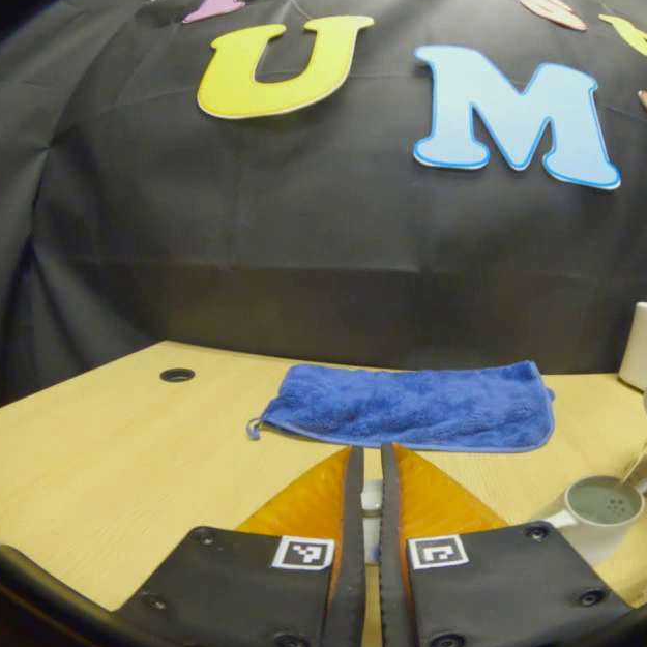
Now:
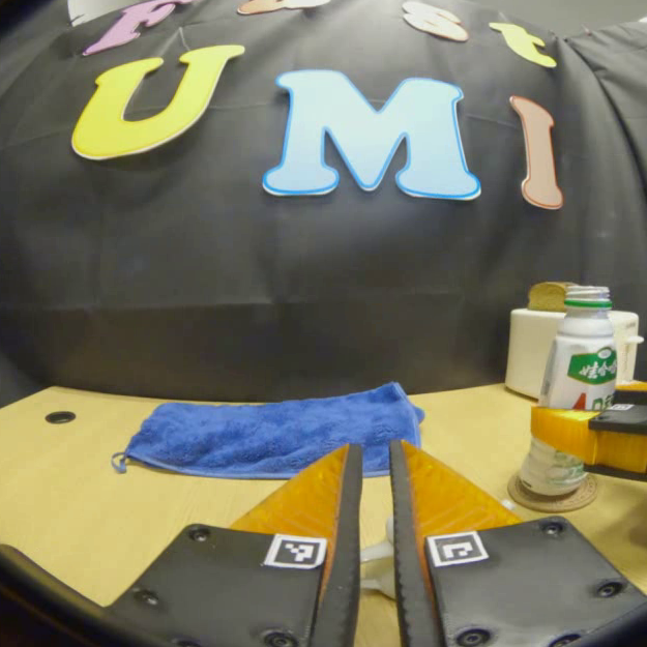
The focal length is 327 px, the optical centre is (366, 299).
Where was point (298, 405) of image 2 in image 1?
[436, 375]
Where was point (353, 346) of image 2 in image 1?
[491, 322]
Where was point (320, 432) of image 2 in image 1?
[465, 405]
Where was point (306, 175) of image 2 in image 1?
[458, 149]
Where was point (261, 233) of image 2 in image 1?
[412, 202]
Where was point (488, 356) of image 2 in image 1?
[606, 345]
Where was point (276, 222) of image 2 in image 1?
[427, 192]
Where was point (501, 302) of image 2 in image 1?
[626, 294]
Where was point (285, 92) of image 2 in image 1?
[425, 65]
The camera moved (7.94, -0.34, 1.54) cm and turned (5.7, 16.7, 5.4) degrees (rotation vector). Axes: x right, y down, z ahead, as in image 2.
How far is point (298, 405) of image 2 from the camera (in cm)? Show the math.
In image 1: (436, 375)
Lens distortion: too large to triangulate
Estimated depth ~ 43.9 cm
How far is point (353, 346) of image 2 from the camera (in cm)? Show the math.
In image 1: (491, 322)
Lens distortion: too large to triangulate
Estimated depth ~ 53.6 cm
